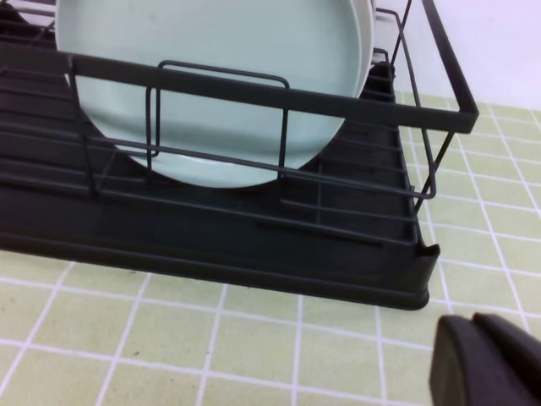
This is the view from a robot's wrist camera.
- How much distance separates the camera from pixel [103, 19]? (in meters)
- About 0.344 m.
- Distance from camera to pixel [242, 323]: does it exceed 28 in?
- no
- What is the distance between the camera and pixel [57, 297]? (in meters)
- I'd estimate 0.301 m.
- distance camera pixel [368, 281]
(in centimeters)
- Approximately 32.5 cm.
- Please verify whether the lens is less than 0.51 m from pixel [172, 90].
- yes
